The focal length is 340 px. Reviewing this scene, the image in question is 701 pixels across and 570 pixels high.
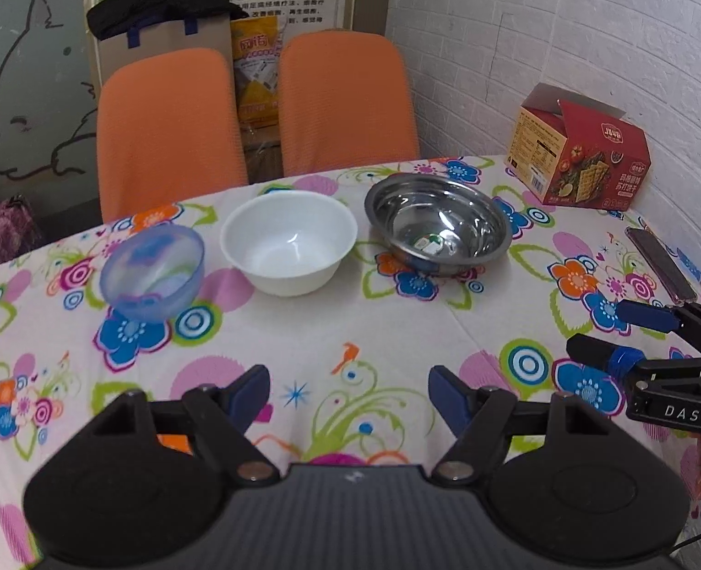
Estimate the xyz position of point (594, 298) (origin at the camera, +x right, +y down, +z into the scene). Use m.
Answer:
(0.271, 0.014, 0.309)

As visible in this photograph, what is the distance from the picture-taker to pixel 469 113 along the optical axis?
82.1 cm

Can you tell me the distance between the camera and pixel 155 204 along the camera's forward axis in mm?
709

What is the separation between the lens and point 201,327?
262 mm

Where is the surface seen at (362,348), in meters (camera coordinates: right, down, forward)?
(0.009, 0.048, 0.260)

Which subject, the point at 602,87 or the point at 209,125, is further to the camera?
the point at 209,125

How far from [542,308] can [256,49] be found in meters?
1.112

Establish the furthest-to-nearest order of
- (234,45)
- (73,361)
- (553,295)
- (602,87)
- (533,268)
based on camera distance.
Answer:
1. (234,45)
2. (602,87)
3. (533,268)
4. (553,295)
5. (73,361)

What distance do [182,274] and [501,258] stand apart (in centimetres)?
32.7

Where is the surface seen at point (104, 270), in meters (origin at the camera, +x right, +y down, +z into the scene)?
(-0.213, -0.013, 0.239)

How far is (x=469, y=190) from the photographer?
344mm

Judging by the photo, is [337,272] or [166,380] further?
[337,272]

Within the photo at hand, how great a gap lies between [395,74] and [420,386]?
0.847 m

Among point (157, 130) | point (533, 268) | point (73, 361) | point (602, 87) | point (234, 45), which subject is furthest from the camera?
point (234, 45)

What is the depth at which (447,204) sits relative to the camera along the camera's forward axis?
1.145 ft

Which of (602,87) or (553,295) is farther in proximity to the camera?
(602,87)

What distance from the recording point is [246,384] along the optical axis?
4.80 inches

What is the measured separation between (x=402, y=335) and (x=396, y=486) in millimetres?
220

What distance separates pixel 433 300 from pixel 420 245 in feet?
0.237

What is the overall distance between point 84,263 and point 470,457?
41.2 centimetres

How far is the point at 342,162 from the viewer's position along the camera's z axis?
33.66 inches

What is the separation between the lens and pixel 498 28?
1.974 feet

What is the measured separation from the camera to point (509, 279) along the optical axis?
1.051 ft
